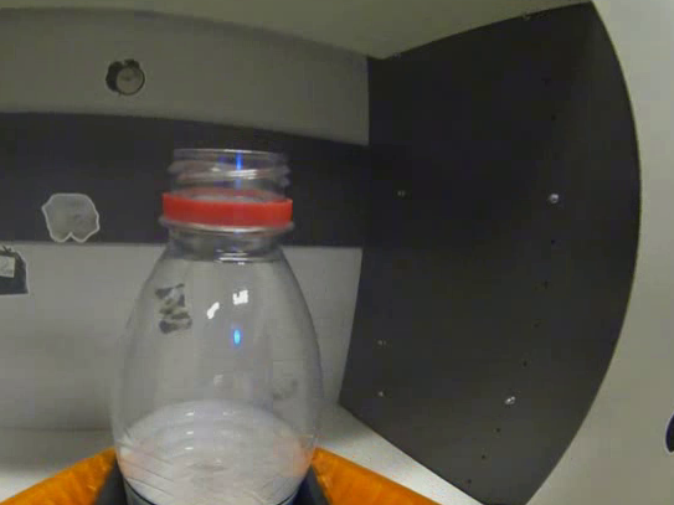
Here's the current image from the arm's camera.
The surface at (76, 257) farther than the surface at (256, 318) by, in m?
0.160
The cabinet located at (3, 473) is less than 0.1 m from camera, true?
No
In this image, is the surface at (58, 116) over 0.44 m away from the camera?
No
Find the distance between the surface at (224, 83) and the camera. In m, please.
0.297
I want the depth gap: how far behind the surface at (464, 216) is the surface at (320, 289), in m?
0.086
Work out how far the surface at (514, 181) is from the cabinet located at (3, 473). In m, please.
0.457
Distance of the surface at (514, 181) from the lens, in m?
0.264
